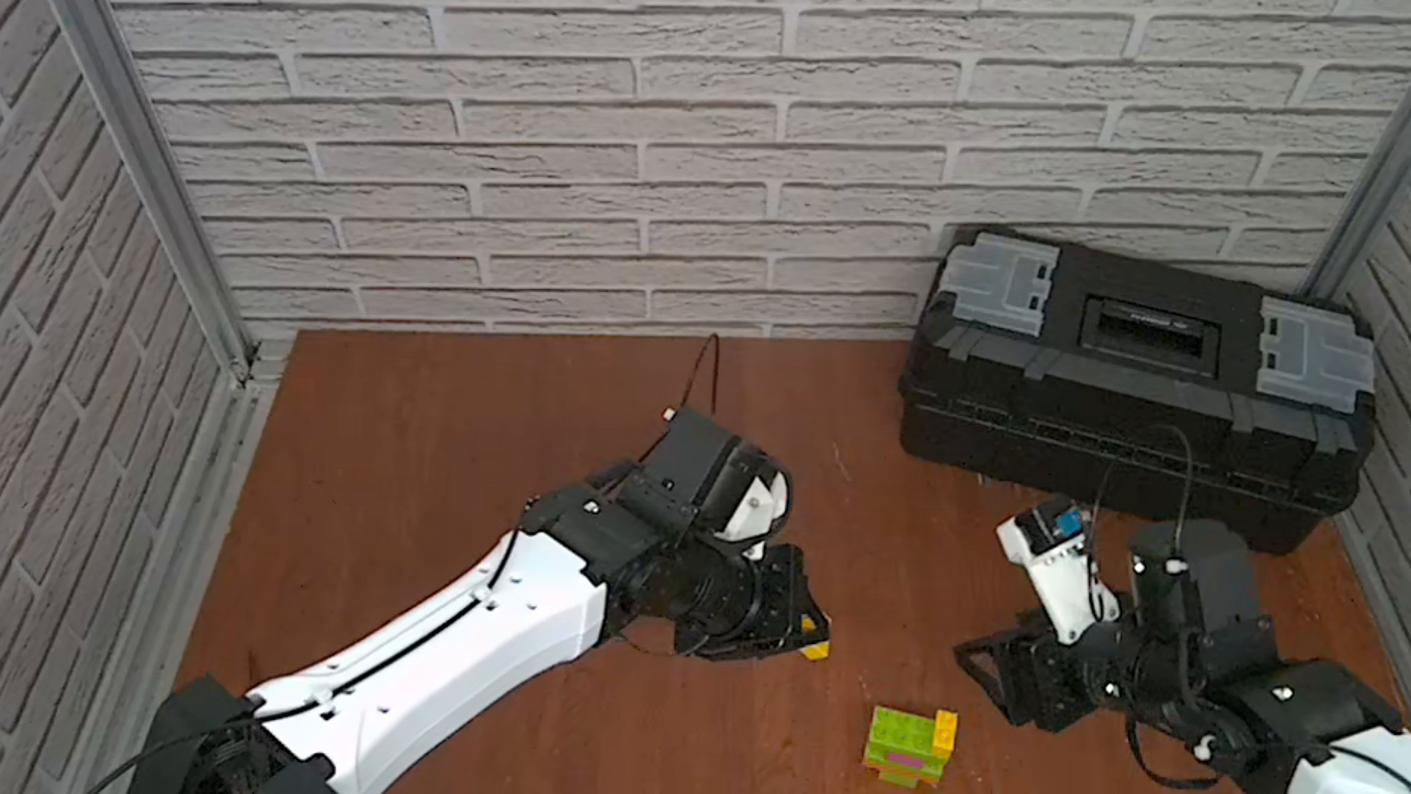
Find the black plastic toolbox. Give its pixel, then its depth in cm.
(1029, 356), 99.8 cm
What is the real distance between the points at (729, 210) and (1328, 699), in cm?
73.9
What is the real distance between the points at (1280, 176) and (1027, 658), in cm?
66.3
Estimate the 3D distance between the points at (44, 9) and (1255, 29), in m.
1.038
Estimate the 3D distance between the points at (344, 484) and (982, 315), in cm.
65.6
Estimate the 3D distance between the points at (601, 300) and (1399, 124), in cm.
79.8
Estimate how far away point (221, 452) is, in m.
1.187
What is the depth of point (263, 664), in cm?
98.7
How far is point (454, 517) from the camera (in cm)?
109.2
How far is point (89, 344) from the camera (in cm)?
97.7
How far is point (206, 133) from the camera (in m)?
1.054
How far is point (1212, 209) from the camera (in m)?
1.129
